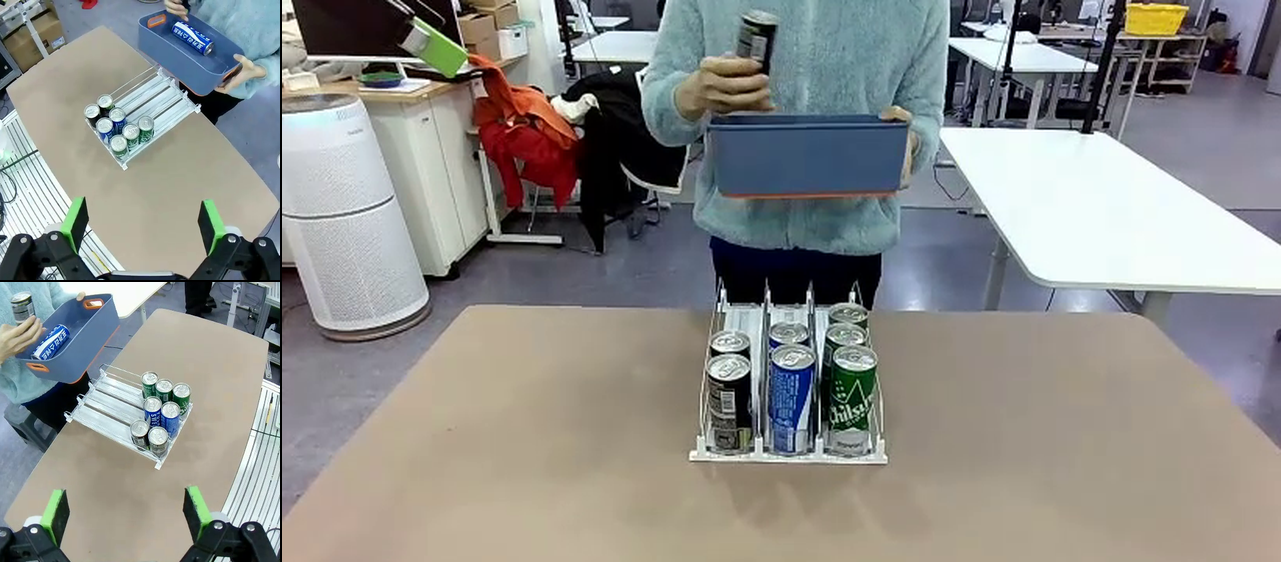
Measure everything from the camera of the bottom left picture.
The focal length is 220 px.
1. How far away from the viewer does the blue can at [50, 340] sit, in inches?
22.3 inches or so.
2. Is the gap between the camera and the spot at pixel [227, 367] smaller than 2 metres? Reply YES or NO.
YES
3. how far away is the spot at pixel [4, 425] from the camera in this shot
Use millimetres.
Maybe 1870 millimetres.
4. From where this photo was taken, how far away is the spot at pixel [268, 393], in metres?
Somewhere near 0.905 metres.
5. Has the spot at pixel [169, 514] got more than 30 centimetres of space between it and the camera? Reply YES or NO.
YES
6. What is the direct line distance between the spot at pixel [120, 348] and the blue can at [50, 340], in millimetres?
It's about 1731 millimetres.
